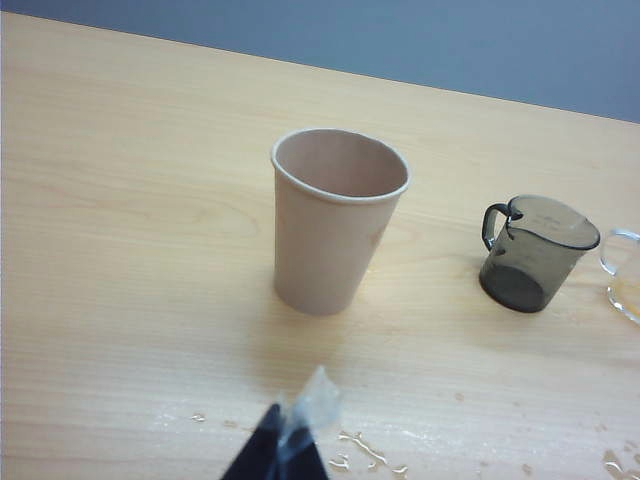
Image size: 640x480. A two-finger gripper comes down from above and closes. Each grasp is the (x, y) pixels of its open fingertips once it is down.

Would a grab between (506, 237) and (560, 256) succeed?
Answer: No

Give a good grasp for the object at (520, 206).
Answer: [[476, 227], [592, 285]]

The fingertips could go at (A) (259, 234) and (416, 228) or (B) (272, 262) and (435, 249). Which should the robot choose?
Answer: A

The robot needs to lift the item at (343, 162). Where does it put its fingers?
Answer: [[253, 188], [410, 223]]

